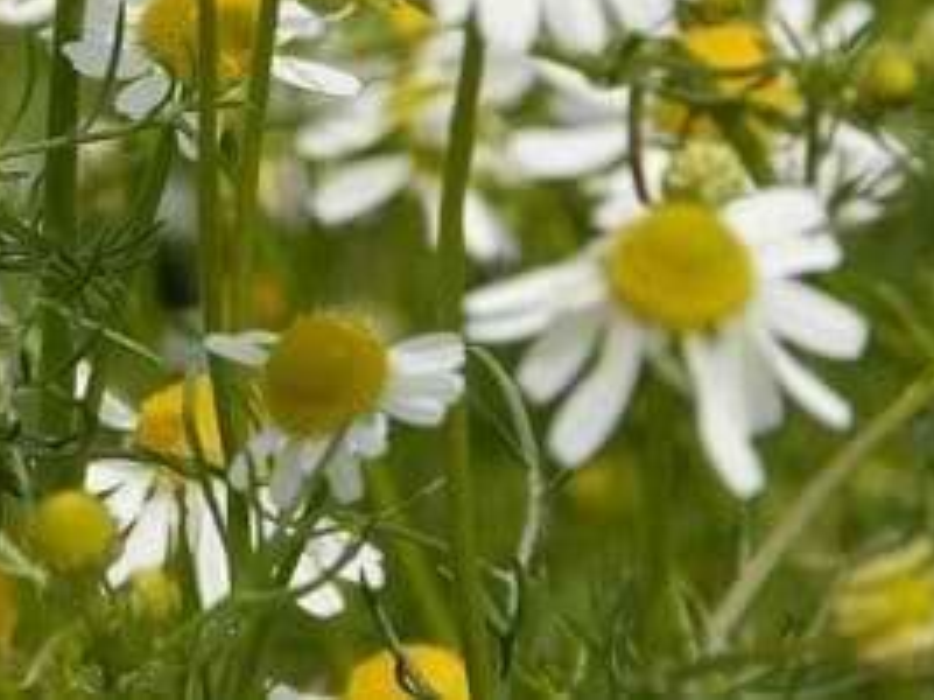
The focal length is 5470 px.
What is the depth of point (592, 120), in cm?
29.4
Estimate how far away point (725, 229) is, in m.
0.243
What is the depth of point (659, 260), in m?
0.243
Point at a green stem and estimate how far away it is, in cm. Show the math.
Pixel: (446, 323)
Opposite edges: (467, 22), (467, 666)
Span in pixels = 666 - 22 = 644 px
Physical span ≈ 2.7 cm
Distance from the camera = focal length · physical span / span in pixels = 5470 · 2.7 / 644 = 22.9 cm
